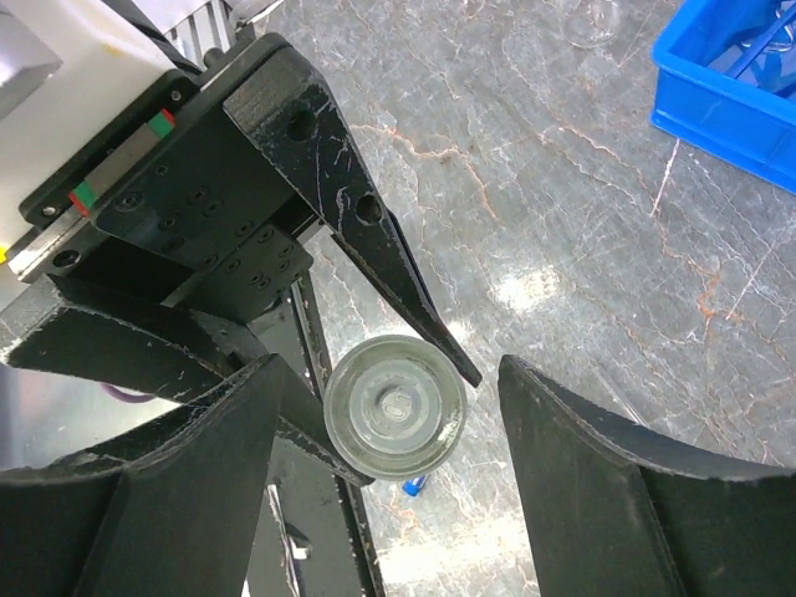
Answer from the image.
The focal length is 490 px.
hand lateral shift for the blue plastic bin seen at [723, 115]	21.1cm right
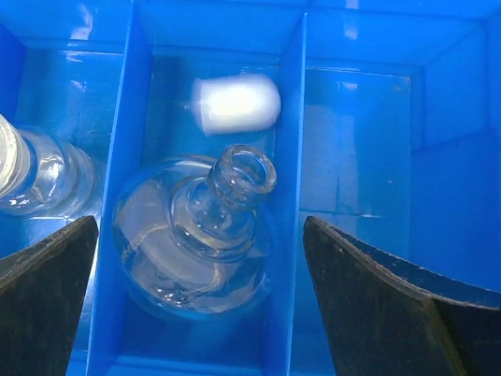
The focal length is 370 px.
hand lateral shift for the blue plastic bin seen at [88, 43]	6.7cm left
